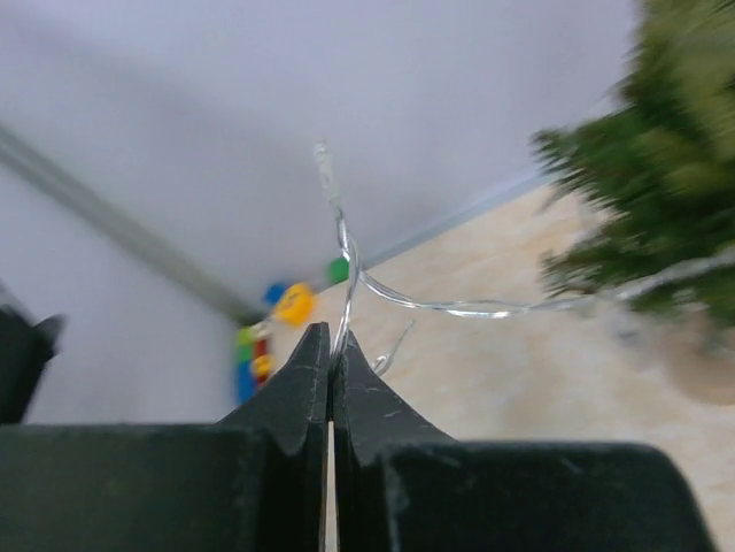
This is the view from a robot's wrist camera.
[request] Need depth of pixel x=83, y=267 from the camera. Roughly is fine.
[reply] 57 cm.
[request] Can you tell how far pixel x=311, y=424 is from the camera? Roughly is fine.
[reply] 8 cm.
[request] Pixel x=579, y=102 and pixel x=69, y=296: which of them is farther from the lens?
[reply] Pixel x=579, y=102.
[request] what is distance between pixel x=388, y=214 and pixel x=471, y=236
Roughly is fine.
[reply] 12 cm.
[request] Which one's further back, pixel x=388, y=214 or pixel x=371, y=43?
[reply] Pixel x=388, y=214.
